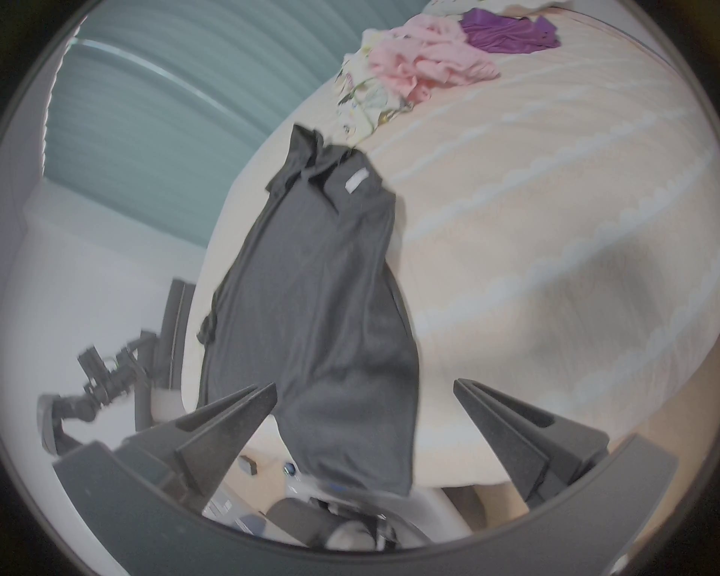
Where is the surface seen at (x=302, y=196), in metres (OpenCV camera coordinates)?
(-0.095, -0.156, 0.302)

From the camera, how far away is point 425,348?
5.11 inches

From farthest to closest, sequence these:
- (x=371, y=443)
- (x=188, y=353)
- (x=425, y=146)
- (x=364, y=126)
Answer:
(x=188, y=353), (x=364, y=126), (x=425, y=146), (x=371, y=443)

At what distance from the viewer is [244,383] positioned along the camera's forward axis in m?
0.255

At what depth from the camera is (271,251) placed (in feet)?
1.006

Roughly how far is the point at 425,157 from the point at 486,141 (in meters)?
0.064

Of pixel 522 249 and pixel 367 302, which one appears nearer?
pixel 522 249

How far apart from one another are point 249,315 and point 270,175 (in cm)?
44.4

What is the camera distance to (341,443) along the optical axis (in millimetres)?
140

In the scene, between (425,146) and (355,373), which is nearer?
(355,373)

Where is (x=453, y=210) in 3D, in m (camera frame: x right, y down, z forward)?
(0.078, -0.065, 0.144)

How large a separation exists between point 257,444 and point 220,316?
0.297 meters

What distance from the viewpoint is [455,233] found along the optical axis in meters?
0.138

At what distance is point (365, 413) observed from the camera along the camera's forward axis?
0.134m

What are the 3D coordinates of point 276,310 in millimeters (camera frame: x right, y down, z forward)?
(-109, 29, 246)

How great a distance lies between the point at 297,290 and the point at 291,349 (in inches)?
2.77

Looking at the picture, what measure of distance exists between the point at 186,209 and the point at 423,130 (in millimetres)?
2443

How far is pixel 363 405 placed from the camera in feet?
0.445

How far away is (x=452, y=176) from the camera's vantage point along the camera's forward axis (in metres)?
0.152

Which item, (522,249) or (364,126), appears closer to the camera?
(522,249)

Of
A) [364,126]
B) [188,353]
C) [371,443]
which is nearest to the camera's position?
[371,443]

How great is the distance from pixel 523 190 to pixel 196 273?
2.736m

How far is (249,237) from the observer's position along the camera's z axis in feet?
1.321
